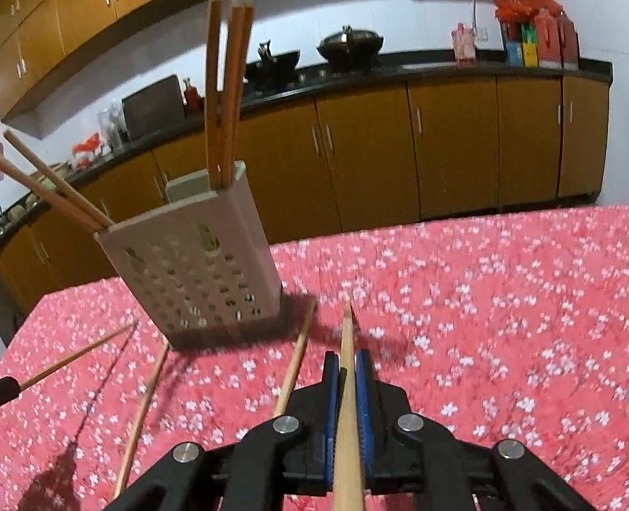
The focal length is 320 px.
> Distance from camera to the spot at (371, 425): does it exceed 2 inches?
Yep.
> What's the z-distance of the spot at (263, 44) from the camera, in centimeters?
123.4 centimeters.
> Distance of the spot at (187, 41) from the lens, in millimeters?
1512 millimeters.
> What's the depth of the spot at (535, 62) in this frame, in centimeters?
124.4 centimeters.
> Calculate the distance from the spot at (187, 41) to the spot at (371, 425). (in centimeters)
210.3 centimeters.
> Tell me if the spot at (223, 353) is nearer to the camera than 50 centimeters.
Yep.
